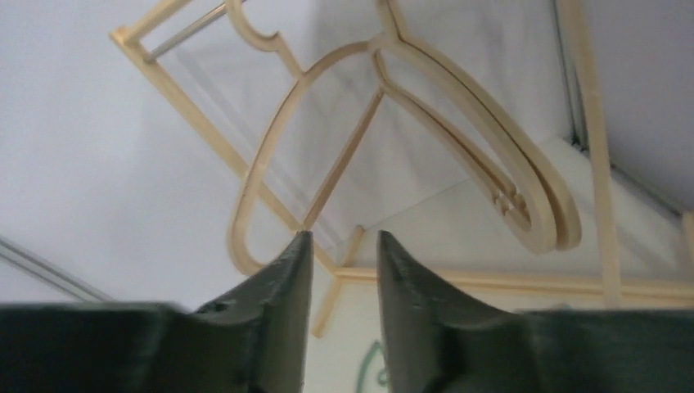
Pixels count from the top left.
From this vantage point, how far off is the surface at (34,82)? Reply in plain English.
Looks like 57.4 cm.
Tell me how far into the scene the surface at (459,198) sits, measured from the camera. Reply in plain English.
About 78.5 cm from the camera.
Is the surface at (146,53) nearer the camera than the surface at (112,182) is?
yes
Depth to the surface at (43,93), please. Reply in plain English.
Roughly 58.7 cm.
